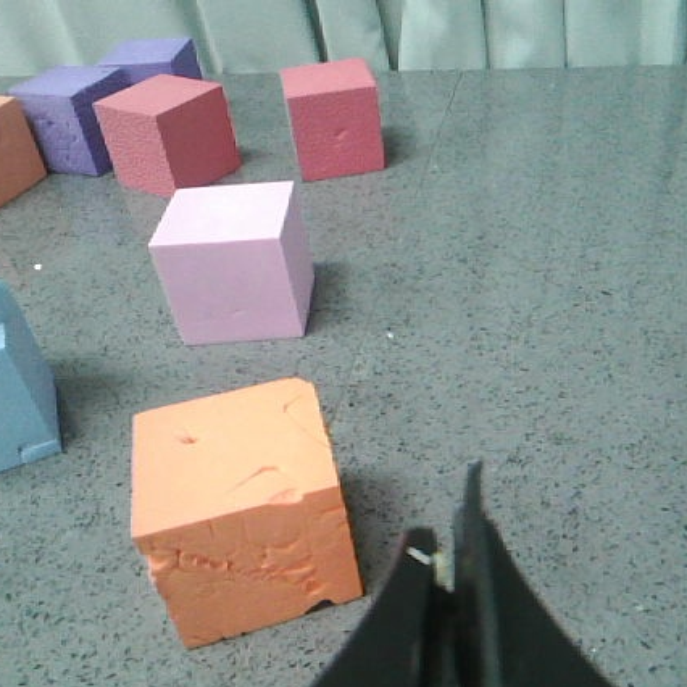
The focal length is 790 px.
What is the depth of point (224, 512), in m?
0.24
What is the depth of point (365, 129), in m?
0.54
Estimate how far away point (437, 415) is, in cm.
35.8
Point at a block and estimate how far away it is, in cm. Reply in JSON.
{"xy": [239, 523], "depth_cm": 24.5}
